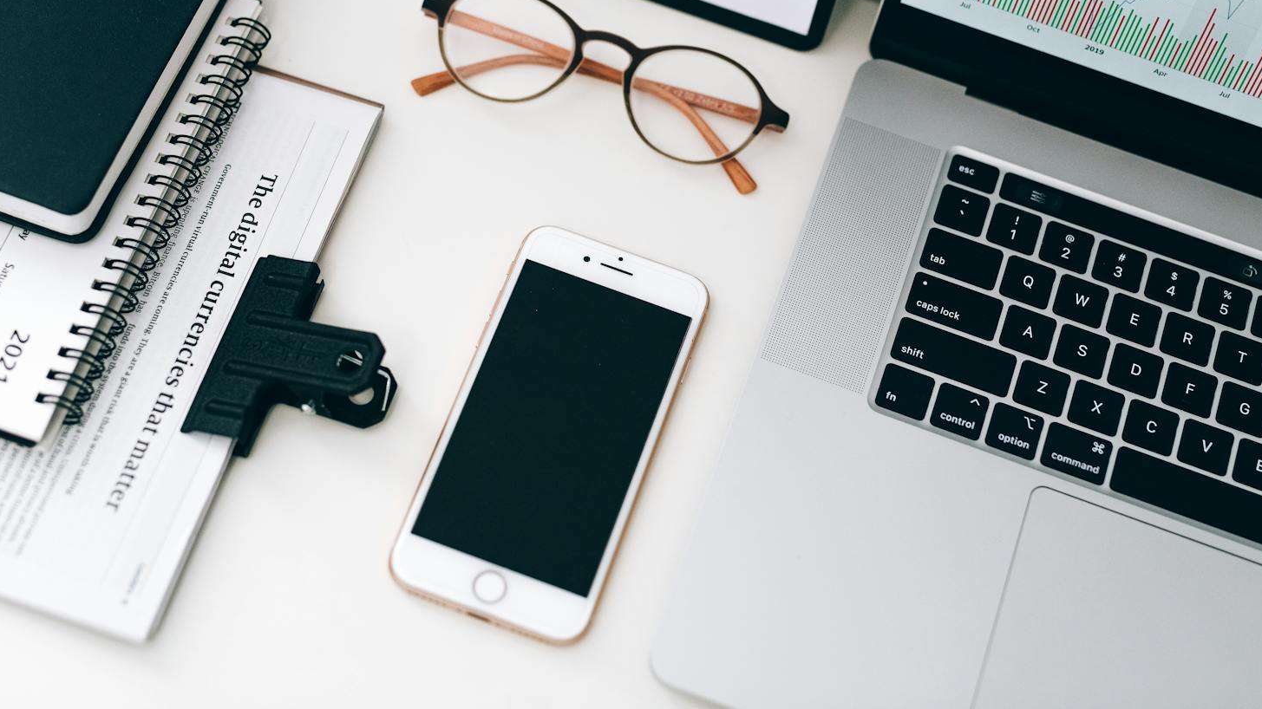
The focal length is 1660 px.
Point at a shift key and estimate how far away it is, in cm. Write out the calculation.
Location: (954, 356)
Endpoints: (895, 336), (1011, 379)
Size in the image = √((1011 − 895)² + (379 − 336)²) = 124 px
Physical size ≈ 4.0 cm
Distance = focal length × physical size / size in the image = 1660 × 4.0 / 124 = 53.5 cm
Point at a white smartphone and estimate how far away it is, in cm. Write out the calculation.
Location: (550, 436)
Endpoints: (474, 614), (628, 253)
Size in the image = √((628 − 474)² + (614 − 253)²) = 392 px
Physical size ≈ 12.5 cm
Distance = focal length × physical size / size in the image = 1660 × 12.5 / 392 = 52.9 cm
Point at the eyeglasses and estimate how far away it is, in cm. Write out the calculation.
Location: (650, 82)
Endpoints: (426, 10), (784, 128)
Size in the image = √((784 − 426)² + (128 − 10)²) = 377 px
Physical size ≈ 13.4 cm
Distance = focal length × physical size / size in the image = 1660 × 13.4 / 377 = 59.0 cm
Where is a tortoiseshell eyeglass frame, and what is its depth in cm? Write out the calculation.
Location: (604, 73)
Endpoints: (426, 14), (784, 128)
Size in the image = √((784 − 426)² + (128 − 14)²) = 376 px
Physical size ≈ 13.3 cm
Distance = focal length × physical size / size in the image = 1660 × 13.3 / 376 = 58.7 cm
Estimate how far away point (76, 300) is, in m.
0.527
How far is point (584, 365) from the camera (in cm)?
53.9
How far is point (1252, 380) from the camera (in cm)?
54.4
